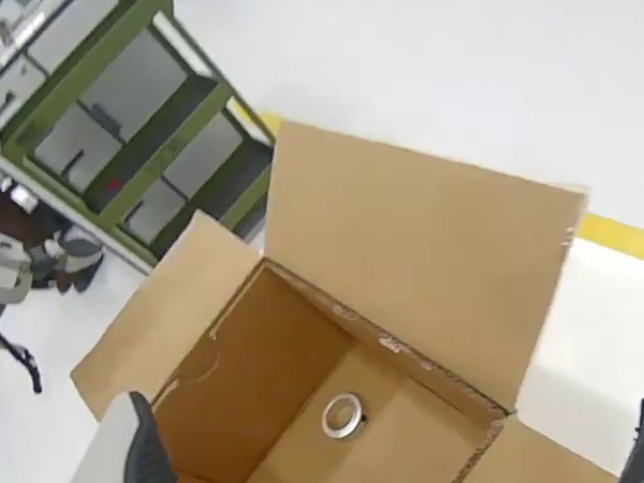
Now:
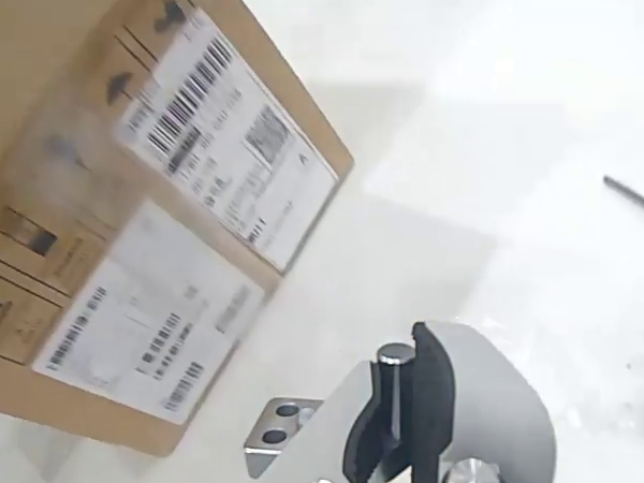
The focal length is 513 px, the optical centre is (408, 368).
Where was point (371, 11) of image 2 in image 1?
[593, 297]
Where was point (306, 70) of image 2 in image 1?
hidden
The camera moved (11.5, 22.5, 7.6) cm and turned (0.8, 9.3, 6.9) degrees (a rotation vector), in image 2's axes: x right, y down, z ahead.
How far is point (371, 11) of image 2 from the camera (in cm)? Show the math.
In image 1: (593, 297)
Lens distortion: too large to triangulate
Estimated depth ≈ 41.5 cm
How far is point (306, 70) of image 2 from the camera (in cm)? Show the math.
In image 1: hidden, so can't triangulate
Estimated depth ≈ 42.2 cm
